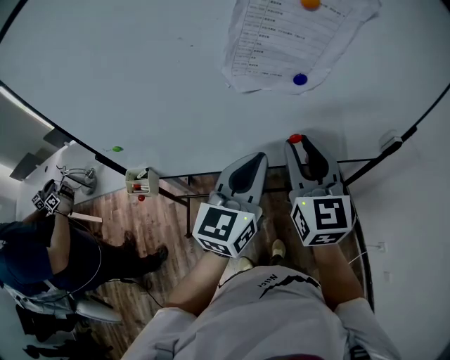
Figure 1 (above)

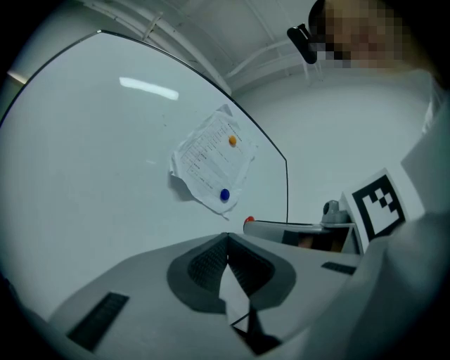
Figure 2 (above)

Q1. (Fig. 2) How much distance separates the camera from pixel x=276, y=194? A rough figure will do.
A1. Seen from the camera, pixel x=276, y=194 lies at a depth of 51 centimetres.

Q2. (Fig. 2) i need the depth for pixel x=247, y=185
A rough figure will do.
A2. The picture puts pixel x=247, y=185 at a depth of 35 centimetres.

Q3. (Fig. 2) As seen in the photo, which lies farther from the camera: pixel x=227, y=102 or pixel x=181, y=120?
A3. Out of pixel x=227, y=102 and pixel x=181, y=120, the one further from the camera is pixel x=227, y=102.

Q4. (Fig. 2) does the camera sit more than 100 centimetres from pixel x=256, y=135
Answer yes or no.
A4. No

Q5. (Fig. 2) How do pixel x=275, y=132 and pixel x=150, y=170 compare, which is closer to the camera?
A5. Pixel x=275, y=132 and pixel x=150, y=170 differ in depth, and the closer of them is pixel x=150, y=170.

